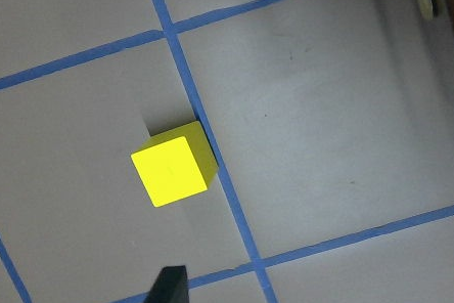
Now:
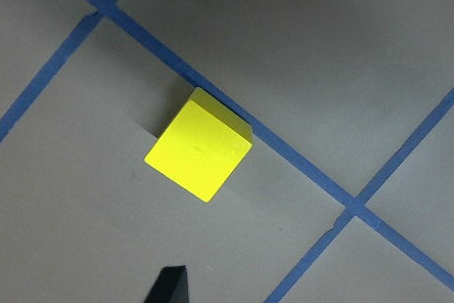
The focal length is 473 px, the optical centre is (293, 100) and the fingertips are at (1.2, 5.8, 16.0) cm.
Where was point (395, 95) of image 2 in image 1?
[329, 208]
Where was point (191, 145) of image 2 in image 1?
[166, 165]
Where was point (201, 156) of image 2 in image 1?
[169, 175]
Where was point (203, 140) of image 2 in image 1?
[176, 165]
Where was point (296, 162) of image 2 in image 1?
[234, 209]
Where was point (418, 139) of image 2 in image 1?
[328, 246]
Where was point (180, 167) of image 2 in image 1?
[151, 175]
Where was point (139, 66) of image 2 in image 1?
[167, 83]
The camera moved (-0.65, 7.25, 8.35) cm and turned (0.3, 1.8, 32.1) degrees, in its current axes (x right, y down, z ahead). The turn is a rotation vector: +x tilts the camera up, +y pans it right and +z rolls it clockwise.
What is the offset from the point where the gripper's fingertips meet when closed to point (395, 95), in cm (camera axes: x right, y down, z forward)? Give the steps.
Match in image 1: (329, 208)
Lens distortion: small
With the camera's turn undone = (329, 208) rotated by (-0.3, -1.8, -32.1) degrees = (367, 179)
Shift in y = 179 - 95 = 84 px
Pixels from centre = 179 - 100 = 79 px
Depth = (focal length × move down - pixels from centre × move ahead) / shift = (473 × 7.25 - 79 × 8.35) / 84 = (3429.25 - 659.65) / 84 = 2769.6 / 84 = 33.0 cm
Right of the camera = (x - centre x) × depth / focal length = (395 - 293) × 33.0 / 473 = 7.1 cm
Down from the camera = (y - centre y) × depth / focal length = (95 - 100) × 33.0 / 473 = -0.3 cm
From the fingertips = (right, down, depth) - fingertips = (7.1, -0.3, 33.0) - (1.2, 5.8, 16.0) = (5.9, -6.1, 17.0) cm
If I closed now, would that point be between the fingertips? no
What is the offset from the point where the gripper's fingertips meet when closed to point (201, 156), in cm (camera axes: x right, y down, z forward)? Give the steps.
Match in image 1: (169, 175)
Lens distortion: small
With the camera's turn undone = (169, 175) rotated by (-0.3, -1.8, -32.1) degrees = (214, 237)
Shift in y = 237 - 156 = 81 px
Pixels from centre = 237 - 100 = 137 px
Depth = (focal length × move down - pixels from centre × move ahead) / shift = (473 × 7.25 - 137 × 8.35) / 81 = (3429.25 - 1143.95) / 81 = 2285.3 / 81 = 28.2 cm
Right of the camera = (x - centre x) × depth / focal length = (201 - 293) × 28.2 / 473 = -5.5 cm
Down from the camera = (y - centre y) × depth / focal length = (156 - 100) × 28.2 / 473 = 3.3 cm
From the fingertips = (right, down, depth) - fingertips = (-5.5, 3.3, 28.2) - (1.2, 5.8, 16.0) = (-6.7, -2.5, 12.2) cm
If I closed now, would that point be between the fingertips? no
